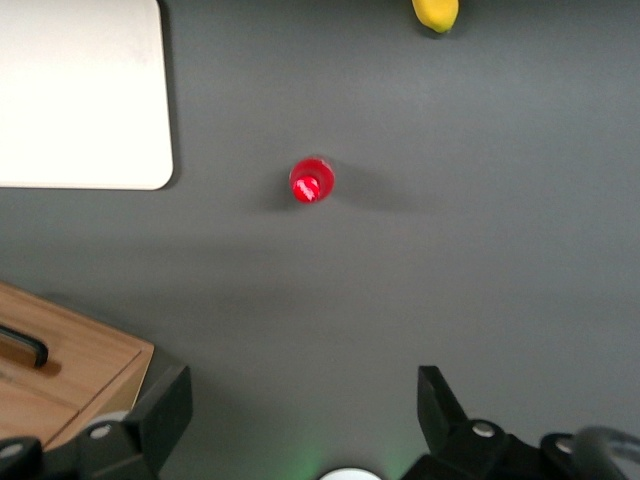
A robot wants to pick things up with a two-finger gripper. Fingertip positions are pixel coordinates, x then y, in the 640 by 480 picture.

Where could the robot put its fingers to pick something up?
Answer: [[280, 183], [336, 173]]

